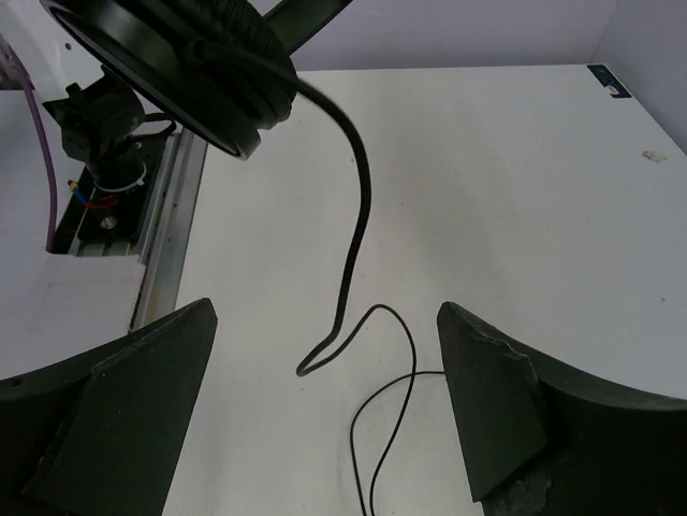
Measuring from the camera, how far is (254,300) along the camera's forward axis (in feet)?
1.485

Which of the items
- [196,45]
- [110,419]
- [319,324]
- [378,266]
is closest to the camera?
[110,419]

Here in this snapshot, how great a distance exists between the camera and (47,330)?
427mm

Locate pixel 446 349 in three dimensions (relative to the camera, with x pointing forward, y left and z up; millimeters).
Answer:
(142, -34, -29)

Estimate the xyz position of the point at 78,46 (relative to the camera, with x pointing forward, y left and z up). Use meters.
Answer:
(0.413, 0.264, 0.216)

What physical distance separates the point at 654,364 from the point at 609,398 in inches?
17.32

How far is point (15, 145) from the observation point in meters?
0.610

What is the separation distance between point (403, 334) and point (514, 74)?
22.66 inches

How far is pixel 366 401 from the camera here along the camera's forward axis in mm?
385

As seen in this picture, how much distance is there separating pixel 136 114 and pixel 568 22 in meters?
0.740

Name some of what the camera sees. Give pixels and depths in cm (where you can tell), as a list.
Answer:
- earcup [183, 65]: 10.6 cm
- cord [364, 204]

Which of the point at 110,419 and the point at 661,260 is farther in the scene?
the point at 661,260

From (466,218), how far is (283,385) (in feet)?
0.993

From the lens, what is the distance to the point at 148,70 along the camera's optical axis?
0.105m

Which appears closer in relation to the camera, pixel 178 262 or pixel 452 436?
pixel 452 436

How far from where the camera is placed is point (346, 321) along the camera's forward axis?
0.437 metres

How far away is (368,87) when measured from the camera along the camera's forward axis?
0.714m

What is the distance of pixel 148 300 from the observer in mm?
457
